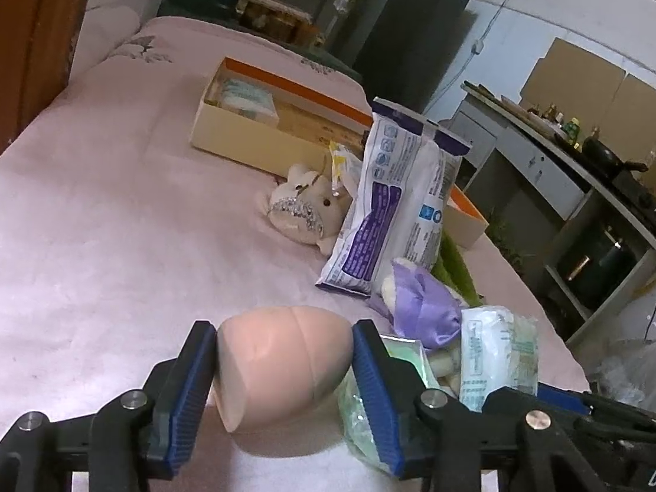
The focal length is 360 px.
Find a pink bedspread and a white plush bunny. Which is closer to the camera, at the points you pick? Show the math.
Pink bedspread: at (83, 235), depth ≈ 15.2 cm
White plush bunny: at (307, 206), depth ≈ 20.4 cm
Comparison: 15.2 < 20.4
Closer to the camera: pink bedspread
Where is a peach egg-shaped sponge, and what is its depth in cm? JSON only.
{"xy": [290, 372], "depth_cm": 9.6}
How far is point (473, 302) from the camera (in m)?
0.24
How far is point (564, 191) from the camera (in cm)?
103.5
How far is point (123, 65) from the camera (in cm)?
35.3
